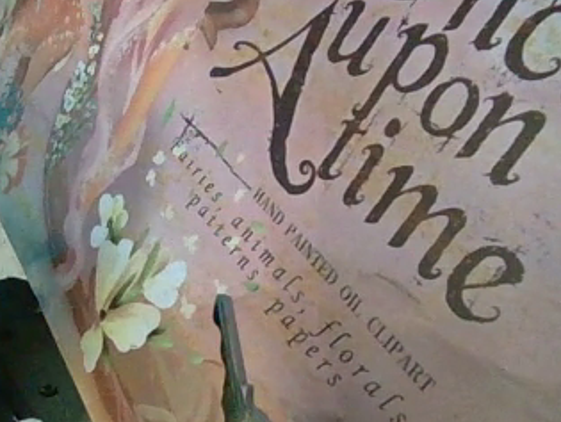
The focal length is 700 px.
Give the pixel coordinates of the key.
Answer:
(230, 365)

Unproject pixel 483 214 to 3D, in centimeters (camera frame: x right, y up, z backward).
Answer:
(2.6, -0.1, -8.9)

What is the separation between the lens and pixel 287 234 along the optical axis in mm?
112

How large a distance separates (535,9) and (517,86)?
1.0cm

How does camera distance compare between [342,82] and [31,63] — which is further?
[31,63]

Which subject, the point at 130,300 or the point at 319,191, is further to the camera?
the point at 130,300

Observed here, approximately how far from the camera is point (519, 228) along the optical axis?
8.6cm

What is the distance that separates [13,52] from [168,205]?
3.60 inches

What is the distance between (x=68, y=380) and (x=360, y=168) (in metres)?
0.132

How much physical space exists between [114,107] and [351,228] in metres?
0.072

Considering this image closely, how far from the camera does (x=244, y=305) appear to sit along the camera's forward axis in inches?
4.50

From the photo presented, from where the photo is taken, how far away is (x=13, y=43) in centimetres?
19.5

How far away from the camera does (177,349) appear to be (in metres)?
0.123

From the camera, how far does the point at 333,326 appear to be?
10.1 cm

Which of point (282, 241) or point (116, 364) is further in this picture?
point (116, 364)

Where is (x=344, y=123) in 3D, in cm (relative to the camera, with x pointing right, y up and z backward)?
(1.0, 1.3, -10.8)

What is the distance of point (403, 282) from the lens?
9.5 cm

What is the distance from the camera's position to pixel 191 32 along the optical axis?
5.51 inches
